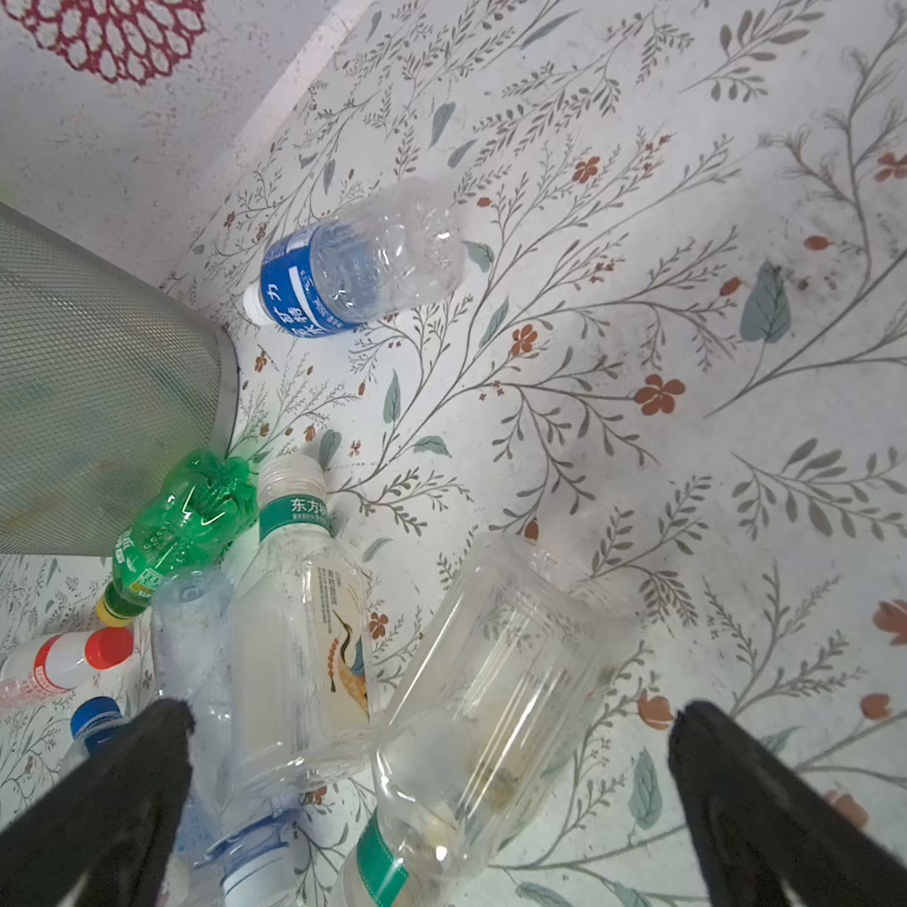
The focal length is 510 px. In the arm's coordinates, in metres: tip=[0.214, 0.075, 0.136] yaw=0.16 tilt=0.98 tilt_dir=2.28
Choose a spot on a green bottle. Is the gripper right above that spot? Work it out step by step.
Green bottle: at (201, 512)
Spot straight below the gripper: (650, 681)
Gap right in the picture ≈ -0.270 m
Gap up in the picture ≈ 0.085 m
Picture right, in the arm's axes = (cos(yaw), sin(yaw)) = (cos(0.16), sin(0.16)) = (0.987, 0.159)
Picture up, in the arm's axes = (-sin(yaw), cos(yaw)) = (-0.159, 0.987)
Move = gap right · picture right + gap up · picture up = -0.270 · (0.987, 0.159) + 0.085 · (-0.159, 0.987) = (-0.280, 0.041) m
Target = tip + move = (0.214, 0.075) + (-0.280, 0.041) = (-0.066, 0.116) m
Length of the move = √((-0.280)² + 0.041²) = 0.283 m
Lined up (within 0.02 m)? 0.283 ≥ 0.02, so no
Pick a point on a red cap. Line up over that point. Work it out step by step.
Red cap: at (110, 644)
Spot straight below the gripper: (650, 681)
Gap right in the picture ≈ -0.424 m
Gap up in the picture ≈ 0.003 m
Picture right, in the arm's axes = (cos(yaw), sin(yaw)) = (cos(0.16), sin(0.16)) = (0.987, 0.159)
Picture up, in the arm's axes = (-sin(yaw), cos(yaw)) = (-0.159, 0.987)
Move = gap right · picture right + gap up · picture up = -0.424 · (0.987, 0.159) + 0.003 · (-0.159, 0.987) = (-0.419, -0.064) m
Target = tip + move = (0.214, 0.075) + (-0.419, -0.064) = (-0.205, 0.011) m
Length of the move = √((-0.419)² + (-0.064)²) = 0.424 m
Lined up before the move (within 0.02 m)? 0.424 ≥ 0.02, so no
